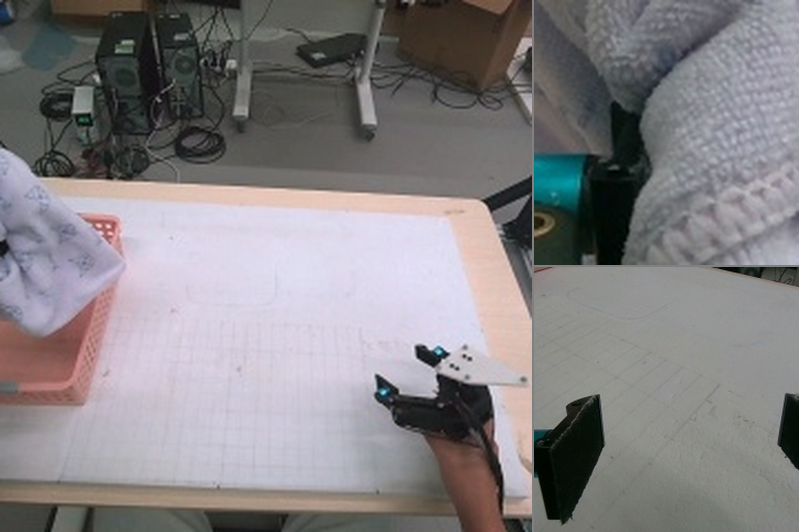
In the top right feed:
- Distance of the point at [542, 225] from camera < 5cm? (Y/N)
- N.
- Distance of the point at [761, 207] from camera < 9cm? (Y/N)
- Y.
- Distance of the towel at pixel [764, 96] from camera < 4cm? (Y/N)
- N.
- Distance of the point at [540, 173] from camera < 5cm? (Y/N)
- N.
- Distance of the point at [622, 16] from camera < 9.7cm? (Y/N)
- Y.
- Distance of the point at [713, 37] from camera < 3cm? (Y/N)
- N.
